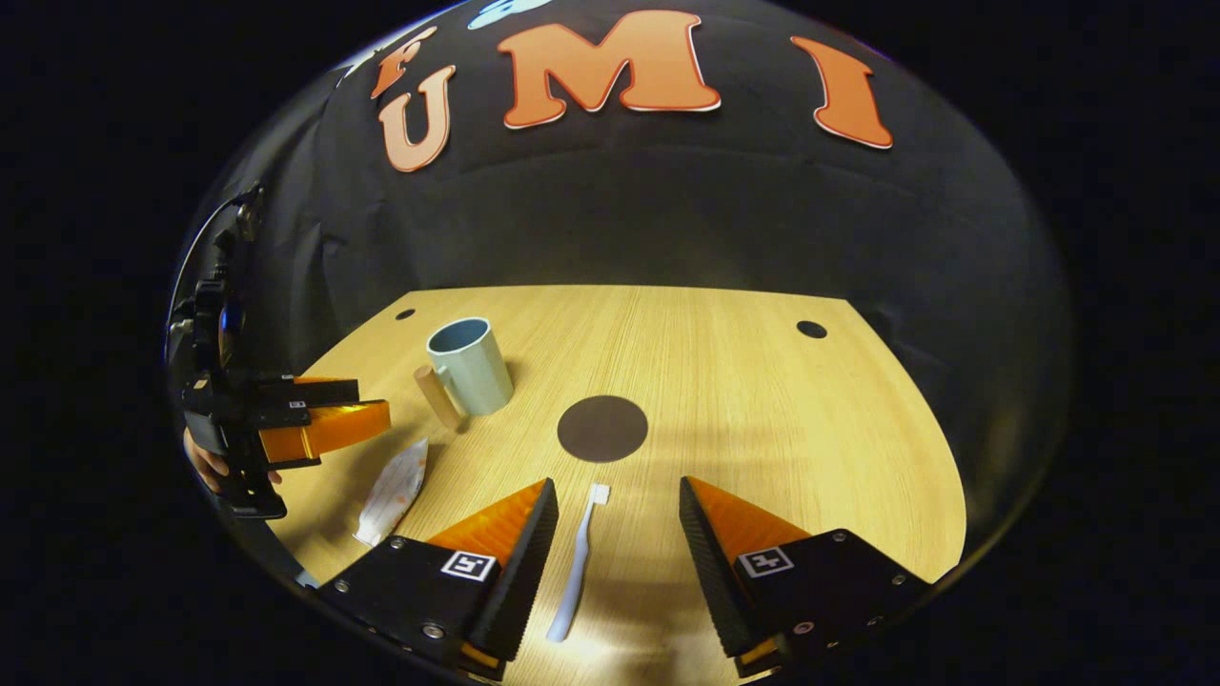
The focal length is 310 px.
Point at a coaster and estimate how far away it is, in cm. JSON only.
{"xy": [602, 429], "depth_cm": 29.2}
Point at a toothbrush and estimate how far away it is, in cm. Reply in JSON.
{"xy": [579, 562], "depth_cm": 17.4}
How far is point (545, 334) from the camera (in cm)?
45.5
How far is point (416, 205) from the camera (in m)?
0.531
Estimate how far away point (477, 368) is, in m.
0.282
